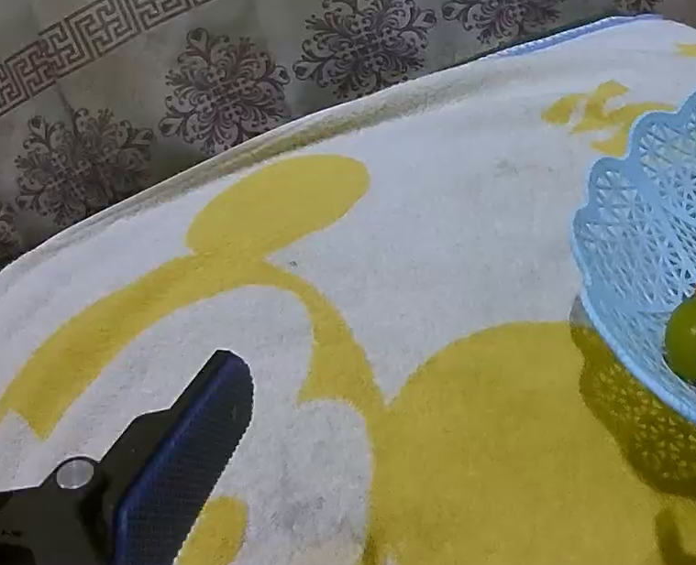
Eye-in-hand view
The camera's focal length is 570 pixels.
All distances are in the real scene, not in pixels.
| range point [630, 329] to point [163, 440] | 155 millimetres |
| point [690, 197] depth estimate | 231 millimetres |
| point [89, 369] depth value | 347 millimetres |
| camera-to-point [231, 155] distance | 489 millimetres |
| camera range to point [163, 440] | 90 millimetres |
